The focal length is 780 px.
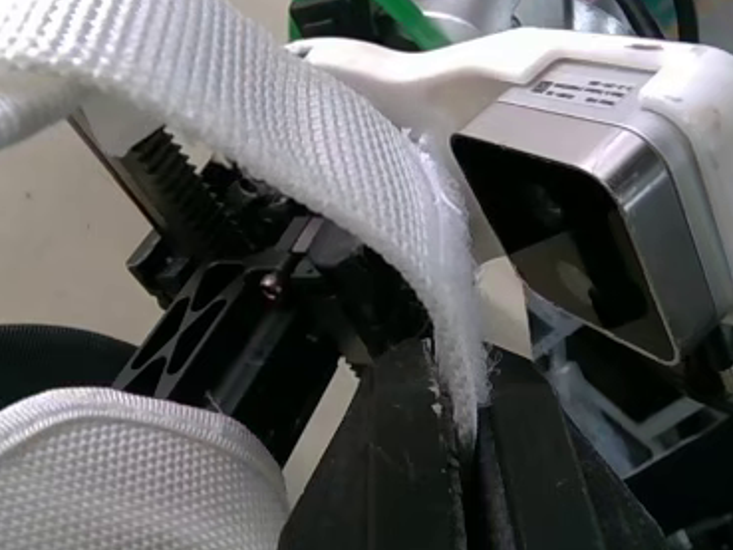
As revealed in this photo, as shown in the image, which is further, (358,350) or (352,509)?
(358,350)

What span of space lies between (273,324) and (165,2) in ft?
0.22

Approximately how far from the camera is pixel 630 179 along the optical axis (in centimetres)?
10.4

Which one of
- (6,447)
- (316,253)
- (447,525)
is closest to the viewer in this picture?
(447,525)

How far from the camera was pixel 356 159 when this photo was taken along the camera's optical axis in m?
0.08

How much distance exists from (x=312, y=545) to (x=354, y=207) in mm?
32

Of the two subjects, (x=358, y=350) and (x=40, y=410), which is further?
(x=358, y=350)

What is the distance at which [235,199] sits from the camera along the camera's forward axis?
0.15m

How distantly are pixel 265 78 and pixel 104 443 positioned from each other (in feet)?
0.18

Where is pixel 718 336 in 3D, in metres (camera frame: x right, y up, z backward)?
(0.060, -0.011, -0.133)

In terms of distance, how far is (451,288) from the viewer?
0.08 meters

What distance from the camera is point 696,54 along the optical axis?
4.22 inches

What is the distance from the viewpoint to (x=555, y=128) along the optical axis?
0.373 ft

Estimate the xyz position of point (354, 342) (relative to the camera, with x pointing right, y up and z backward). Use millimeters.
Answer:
(-2, -12, -136)

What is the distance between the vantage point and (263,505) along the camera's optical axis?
0.12 metres

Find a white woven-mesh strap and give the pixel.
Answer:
[132,48]

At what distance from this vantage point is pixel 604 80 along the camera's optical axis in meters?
0.12
